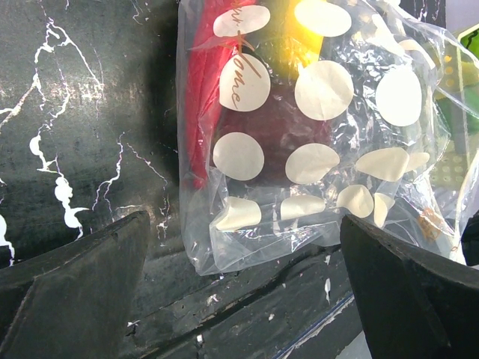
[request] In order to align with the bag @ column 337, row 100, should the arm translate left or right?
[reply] Right.
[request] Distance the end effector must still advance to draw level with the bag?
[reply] 55 mm.
